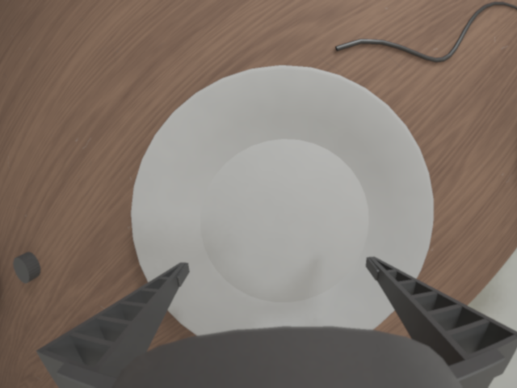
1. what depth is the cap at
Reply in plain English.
The distance from the camera to the cap is 0.180m.
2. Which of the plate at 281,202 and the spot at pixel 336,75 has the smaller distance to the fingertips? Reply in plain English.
Given the plate at 281,202 and the spot at pixel 336,75, the closer one to the gripper is the plate at 281,202.
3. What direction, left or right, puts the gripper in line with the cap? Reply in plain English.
Aligning the TCP with the cap requires a shift to the left.
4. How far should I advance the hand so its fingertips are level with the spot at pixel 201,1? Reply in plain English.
The forward offset of the spot at pixel 201,1 from the gripper's fingertips along the tool axis is 0.069m.
